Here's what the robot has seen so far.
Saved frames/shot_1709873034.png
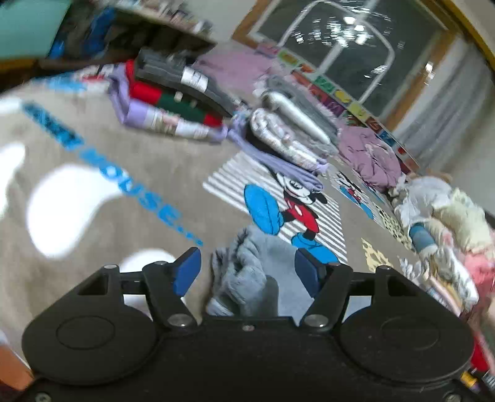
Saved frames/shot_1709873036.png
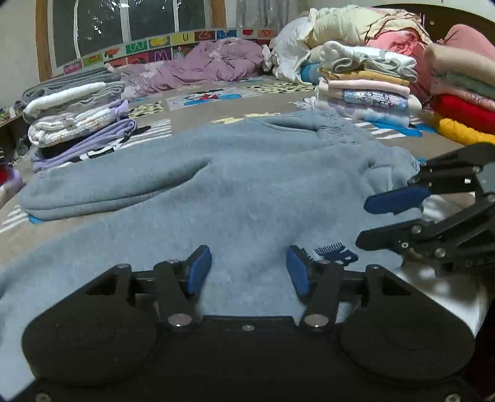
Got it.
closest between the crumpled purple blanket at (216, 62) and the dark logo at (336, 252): The dark logo
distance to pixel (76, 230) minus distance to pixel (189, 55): -122cm
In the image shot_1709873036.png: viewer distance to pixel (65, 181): 23cm
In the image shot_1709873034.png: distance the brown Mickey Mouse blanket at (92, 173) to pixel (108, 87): 31cm
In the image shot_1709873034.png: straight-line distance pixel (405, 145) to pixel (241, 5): 181cm
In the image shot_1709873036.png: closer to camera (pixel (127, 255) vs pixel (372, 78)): Pixel (127, 255)
